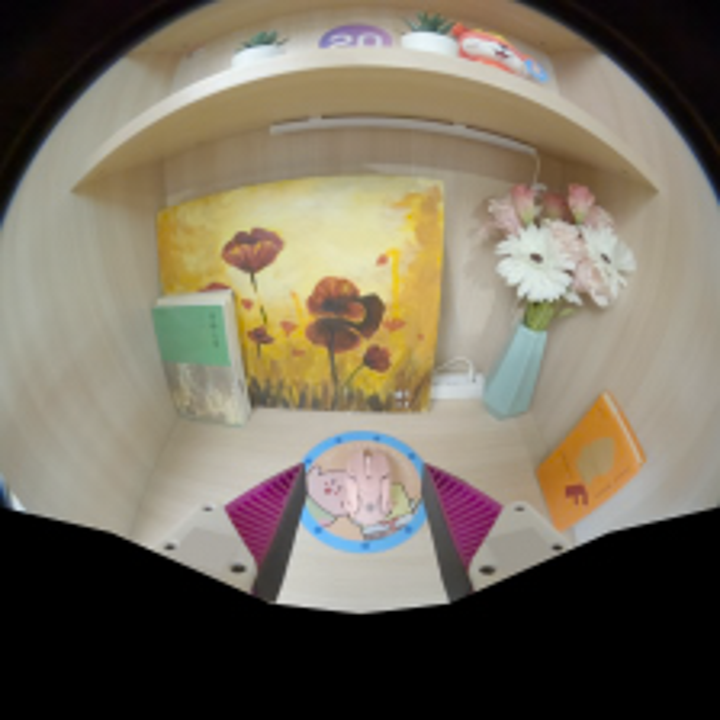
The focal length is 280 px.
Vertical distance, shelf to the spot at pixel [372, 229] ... 31.8 cm
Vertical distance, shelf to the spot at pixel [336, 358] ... 11.6 cm
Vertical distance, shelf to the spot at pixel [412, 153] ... 44.0 cm
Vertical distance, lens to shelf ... 40.4 cm
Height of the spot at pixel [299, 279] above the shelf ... 24.5 cm
